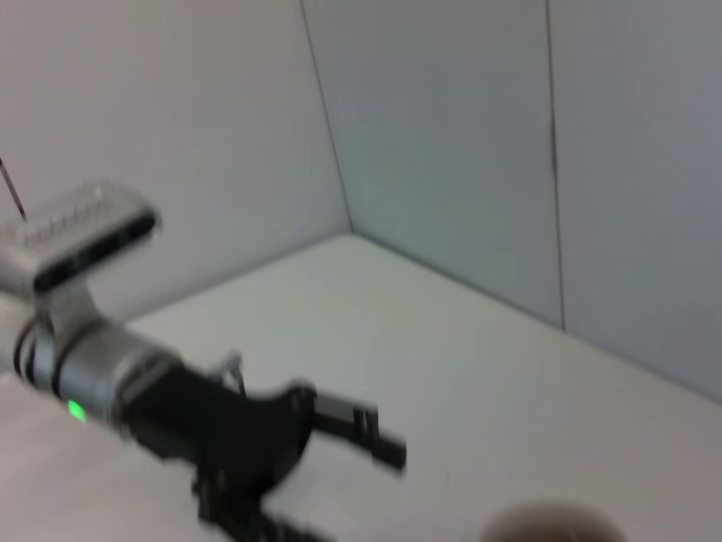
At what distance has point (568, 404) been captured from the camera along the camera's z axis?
0.532 meters

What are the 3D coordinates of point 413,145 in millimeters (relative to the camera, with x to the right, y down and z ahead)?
(47, -133, 712)

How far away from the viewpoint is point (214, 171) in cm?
82.0

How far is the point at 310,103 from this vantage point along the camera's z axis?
2.794ft

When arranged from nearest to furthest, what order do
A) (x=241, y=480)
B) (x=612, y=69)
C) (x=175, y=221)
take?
(x=241, y=480), (x=612, y=69), (x=175, y=221)

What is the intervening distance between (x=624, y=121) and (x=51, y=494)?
20.40 inches

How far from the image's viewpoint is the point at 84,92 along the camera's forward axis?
0.719 meters

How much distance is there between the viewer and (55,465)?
0.578 m

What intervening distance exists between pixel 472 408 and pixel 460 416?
13 millimetres

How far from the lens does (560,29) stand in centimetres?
49.3

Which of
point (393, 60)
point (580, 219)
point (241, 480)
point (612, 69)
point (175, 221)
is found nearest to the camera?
point (241, 480)

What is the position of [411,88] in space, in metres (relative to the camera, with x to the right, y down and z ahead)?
(0.042, -0.181, 0.674)

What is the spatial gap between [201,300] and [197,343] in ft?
0.334

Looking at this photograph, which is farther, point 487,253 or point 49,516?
point 487,253

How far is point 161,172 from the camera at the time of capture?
788mm

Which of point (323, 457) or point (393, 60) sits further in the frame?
point (393, 60)

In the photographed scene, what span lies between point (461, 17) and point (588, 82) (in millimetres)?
135

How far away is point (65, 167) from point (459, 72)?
429 millimetres

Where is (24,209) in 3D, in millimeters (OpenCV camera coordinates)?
(-363, -67, 728)

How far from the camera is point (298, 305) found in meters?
0.758

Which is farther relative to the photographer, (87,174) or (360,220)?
(360,220)

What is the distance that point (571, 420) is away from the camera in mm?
516

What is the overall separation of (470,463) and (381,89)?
1.318 ft
